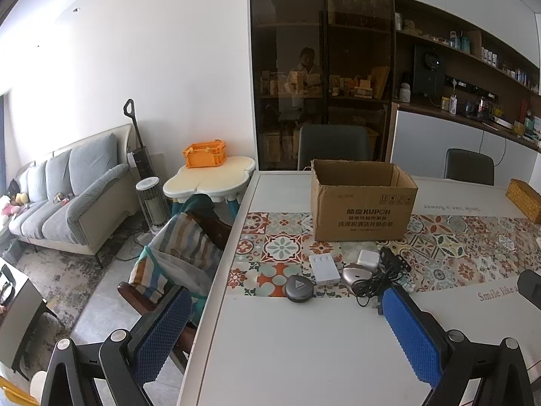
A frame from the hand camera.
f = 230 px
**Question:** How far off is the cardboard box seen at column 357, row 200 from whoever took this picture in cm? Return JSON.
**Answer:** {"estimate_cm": 47.0}

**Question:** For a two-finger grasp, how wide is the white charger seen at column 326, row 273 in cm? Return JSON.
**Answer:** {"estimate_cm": 4.8}

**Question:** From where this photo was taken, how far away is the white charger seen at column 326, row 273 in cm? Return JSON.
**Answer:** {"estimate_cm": 44.7}

